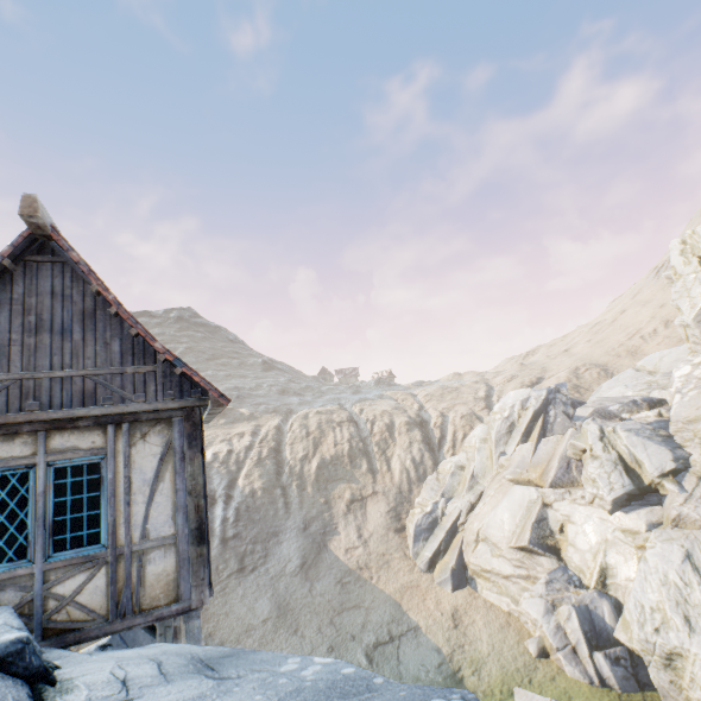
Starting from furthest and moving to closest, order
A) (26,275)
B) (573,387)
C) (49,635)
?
1. (573,387)
2. (26,275)
3. (49,635)

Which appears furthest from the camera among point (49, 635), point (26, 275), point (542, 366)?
point (542, 366)

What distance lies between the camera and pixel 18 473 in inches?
205

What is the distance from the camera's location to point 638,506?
19.7 meters

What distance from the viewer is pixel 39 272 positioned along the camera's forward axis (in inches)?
224

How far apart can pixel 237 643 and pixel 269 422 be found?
1235 inches

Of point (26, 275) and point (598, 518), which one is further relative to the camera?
point (598, 518)

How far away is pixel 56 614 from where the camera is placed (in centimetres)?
504

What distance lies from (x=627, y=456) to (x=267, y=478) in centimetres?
2780

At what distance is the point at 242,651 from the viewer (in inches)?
174

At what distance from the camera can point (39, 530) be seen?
5133mm

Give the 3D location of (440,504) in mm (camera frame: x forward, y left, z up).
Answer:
(29226, -6844, -11850)

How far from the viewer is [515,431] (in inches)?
1160

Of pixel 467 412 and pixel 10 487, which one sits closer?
pixel 10 487

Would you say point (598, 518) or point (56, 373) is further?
point (598, 518)

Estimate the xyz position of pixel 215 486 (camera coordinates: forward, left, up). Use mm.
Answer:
(34226, 12286, -12441)

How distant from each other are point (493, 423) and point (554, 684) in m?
18.4

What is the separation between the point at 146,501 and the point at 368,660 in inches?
731

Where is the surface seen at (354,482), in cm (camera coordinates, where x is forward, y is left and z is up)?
(3511, -35, -1233)

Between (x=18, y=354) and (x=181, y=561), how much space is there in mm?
3853

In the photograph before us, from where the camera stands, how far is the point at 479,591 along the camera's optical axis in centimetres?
2196

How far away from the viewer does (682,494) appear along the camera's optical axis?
18.4 m

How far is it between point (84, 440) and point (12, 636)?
249cm
